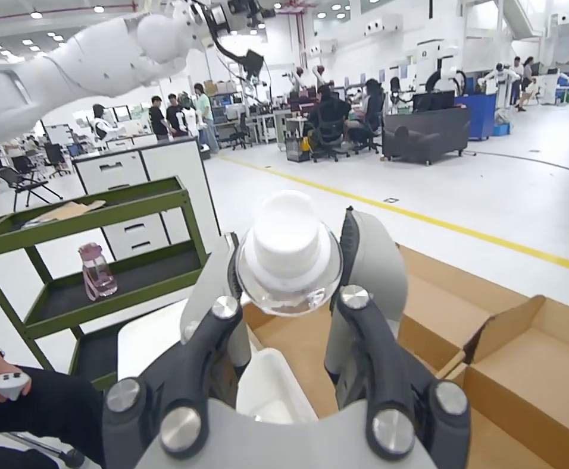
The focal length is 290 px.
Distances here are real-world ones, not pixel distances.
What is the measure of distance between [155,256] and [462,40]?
6.152 meters

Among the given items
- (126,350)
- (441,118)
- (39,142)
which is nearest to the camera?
(126,350)

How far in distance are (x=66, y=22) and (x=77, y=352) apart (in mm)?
7282

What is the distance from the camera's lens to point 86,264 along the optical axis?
1.116 m

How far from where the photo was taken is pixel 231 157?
5.732m

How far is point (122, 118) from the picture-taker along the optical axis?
5.532 meters

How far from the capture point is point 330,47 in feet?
20.235

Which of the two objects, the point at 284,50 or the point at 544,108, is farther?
the point at 284,50

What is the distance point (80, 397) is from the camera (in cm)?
68.6

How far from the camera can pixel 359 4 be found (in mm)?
5713

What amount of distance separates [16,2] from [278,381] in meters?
7.884

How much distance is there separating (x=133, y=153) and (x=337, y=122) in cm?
311.7

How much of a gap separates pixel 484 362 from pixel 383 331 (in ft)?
1.271

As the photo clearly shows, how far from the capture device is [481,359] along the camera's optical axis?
1.176 ft

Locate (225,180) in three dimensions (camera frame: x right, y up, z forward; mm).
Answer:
(-902, 797, 4205)

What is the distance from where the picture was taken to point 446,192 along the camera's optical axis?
8.090ft

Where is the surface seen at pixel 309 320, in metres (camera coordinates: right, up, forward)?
(0.044, -0.170, 0.570)

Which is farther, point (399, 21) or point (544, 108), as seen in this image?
point (399, 21)

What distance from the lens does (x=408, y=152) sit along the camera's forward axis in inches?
135.14

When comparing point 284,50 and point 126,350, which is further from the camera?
point 284,50

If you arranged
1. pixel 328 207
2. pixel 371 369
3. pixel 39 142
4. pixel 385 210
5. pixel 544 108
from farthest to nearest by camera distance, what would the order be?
1. pixel 39 142
2. pixel 544 108
3. pixel 328 207
4. pixel 385 210
5. pixel 371 369

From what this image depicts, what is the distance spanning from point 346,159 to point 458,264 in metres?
2.982

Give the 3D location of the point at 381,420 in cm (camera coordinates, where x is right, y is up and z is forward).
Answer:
(2.0, -3.9, 5.7)
